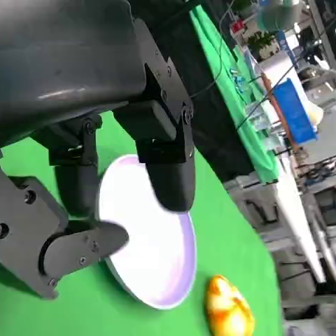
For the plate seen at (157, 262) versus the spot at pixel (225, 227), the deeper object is the spot at pixel (225, 227).
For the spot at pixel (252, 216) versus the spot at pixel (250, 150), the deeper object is the spot at pixel (252, 216).
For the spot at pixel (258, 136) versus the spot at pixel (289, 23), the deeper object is the spot at pixel (289, 23).
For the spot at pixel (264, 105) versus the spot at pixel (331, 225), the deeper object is the spot at pixel (331, 225).
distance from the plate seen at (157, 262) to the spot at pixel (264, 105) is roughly 77.4cm
